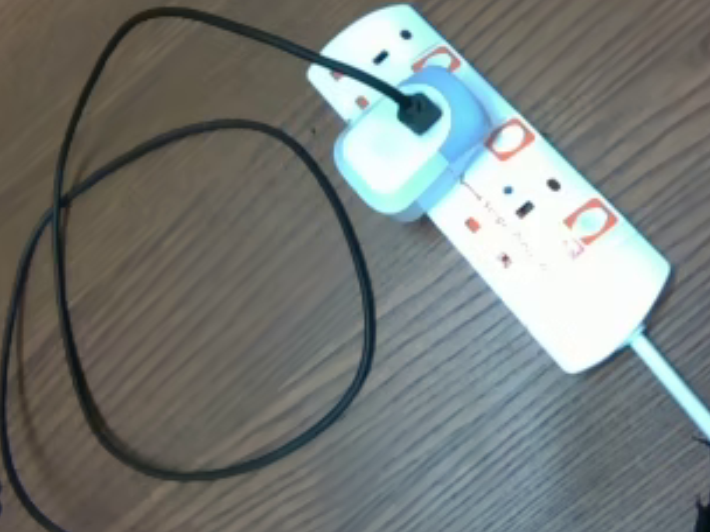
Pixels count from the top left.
Please report the distance between the lens and the point at (x=379, y=423). (in cm) No need to be exact. Tell me briefly.
Answer: Somewhere near 38 cm.
What distance separates the point at (x=5, y=204) from the camera? (in cm) No need to be exact. Tell me briefly.
Answer: It's about 48 cm away.
Report the depth value at the point at (x=486, y=24). (in cm) No need to be exact. Tell me briefly.
Answer: That's 39 cm.
